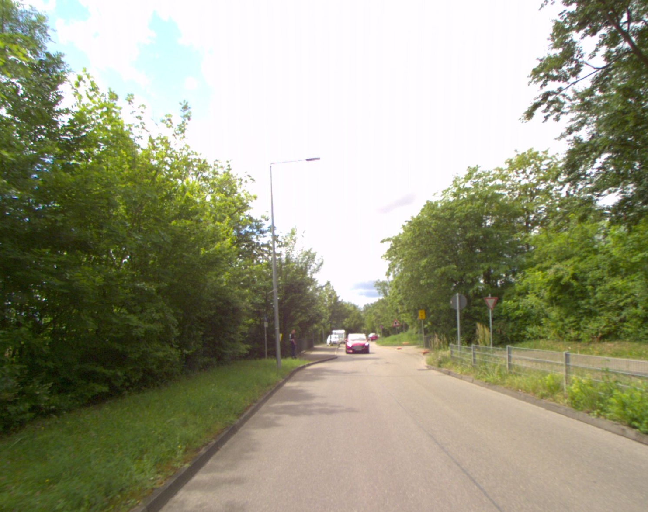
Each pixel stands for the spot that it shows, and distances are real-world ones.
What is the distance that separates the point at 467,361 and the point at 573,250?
34.7 ft

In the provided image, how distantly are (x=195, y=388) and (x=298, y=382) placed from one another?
13.7ft

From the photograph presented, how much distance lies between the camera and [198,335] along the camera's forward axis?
12431mm

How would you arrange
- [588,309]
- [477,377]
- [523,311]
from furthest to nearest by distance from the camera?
[523,311] > [588,309] > [477,377]

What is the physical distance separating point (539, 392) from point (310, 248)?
67.9ft

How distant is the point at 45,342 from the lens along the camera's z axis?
7.57 m

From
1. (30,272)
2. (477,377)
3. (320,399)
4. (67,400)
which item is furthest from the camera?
(477,377)

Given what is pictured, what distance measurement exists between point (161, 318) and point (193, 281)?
3.31 metres

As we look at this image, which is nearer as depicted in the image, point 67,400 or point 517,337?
point 67,400

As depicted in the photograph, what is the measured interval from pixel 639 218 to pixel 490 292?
445 inches

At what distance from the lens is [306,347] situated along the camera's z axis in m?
34.7

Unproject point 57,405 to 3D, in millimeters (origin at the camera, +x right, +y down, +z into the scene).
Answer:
(-4659, 2621, 6738)

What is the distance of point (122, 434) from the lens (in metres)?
5.33

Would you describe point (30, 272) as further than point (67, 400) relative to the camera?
No

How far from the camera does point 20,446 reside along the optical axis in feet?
15.8

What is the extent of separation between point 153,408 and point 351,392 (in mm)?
5179

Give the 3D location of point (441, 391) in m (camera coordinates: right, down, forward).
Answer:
(3.15, 3.59, 9.99)

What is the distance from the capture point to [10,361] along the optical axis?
597cm

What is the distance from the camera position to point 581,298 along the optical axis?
18038 millimetres

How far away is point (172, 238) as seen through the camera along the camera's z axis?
9856 millimetres

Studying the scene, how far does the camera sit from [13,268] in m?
5.48

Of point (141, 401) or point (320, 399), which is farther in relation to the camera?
point (320, 399)

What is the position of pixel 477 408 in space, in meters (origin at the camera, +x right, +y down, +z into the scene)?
(3.23, 3.15, 7.74)
